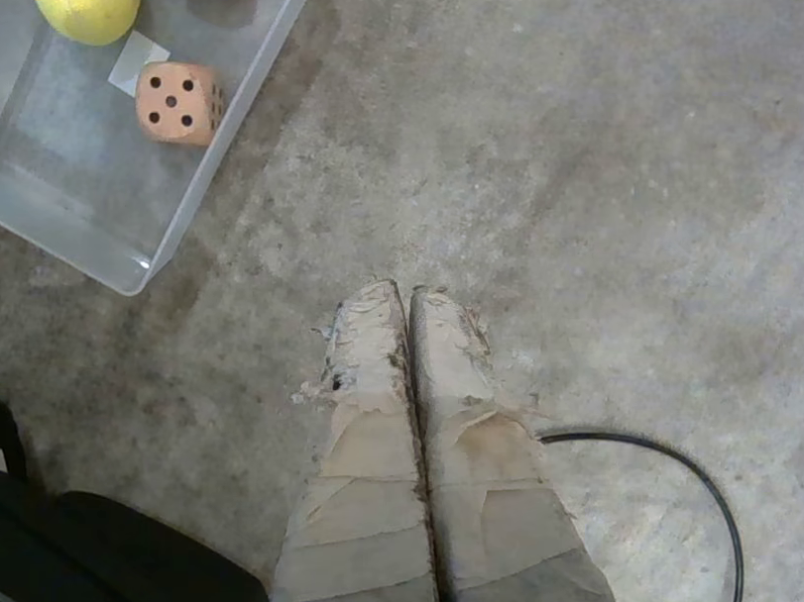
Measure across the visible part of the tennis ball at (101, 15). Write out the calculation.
Real size: about 5.8 cm
Opposite edges: (44, 15), (136, 15)
Size in the image = 136 - 44 = 92 px
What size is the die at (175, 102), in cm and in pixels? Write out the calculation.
Real size: about 5.8 cm
Opposite edges: (136, 98), (224, 108)
Size in the image = sqrt((224 - 136)^2 + (108 - 98)^2) = 89 px
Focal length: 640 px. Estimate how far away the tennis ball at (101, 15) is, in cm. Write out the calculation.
Distance from the camera = focal length * real size / size in the image = 640 * 5.8 / 92 = 40.3 cm
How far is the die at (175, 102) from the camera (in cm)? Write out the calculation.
Distance from the camera = focal length * real size / size in the image = 640 * 5.8 / 89 = 41.7 cm
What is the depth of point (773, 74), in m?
0.455
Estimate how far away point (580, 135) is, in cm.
46.9
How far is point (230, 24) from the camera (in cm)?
46.5
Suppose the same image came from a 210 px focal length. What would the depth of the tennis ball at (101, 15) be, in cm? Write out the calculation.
Distance from the camera = focal length * real size / size in the image = 210 * 5.8 / 92 = 13.2 cm
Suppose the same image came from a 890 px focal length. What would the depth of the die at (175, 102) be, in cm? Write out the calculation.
Distance from the camera = focal length * real size / size in the image = 890 * 5.8 / 89 = 58.0 cm
